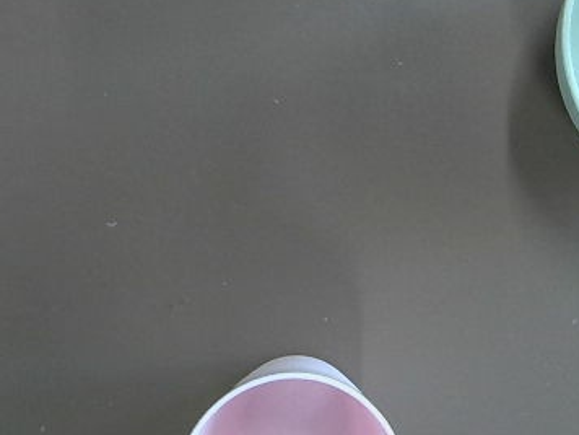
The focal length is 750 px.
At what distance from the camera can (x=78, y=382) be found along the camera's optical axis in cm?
34.2

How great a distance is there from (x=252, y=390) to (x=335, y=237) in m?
0.075

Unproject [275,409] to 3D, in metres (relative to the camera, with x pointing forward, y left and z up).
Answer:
(0.337, 0.006, -0.083)

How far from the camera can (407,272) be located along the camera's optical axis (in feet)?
1.108

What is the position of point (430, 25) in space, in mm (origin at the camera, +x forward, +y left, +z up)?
(336, -64, 88)

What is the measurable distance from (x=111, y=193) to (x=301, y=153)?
87 millimetres

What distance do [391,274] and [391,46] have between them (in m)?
0.103

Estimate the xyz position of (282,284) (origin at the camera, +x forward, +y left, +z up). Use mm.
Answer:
(339, 3, -29)

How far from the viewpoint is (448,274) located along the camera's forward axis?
13.27 inches

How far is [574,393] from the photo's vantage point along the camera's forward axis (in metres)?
0.336

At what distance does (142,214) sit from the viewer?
1.119 ft

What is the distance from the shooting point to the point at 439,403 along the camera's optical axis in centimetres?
33.8

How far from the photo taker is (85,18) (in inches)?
13.42

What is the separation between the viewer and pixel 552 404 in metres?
0.336

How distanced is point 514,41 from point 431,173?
7.2 cm

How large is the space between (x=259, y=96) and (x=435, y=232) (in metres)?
0.100

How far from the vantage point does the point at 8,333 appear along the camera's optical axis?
343 mm

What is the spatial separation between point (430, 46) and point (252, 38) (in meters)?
0.081
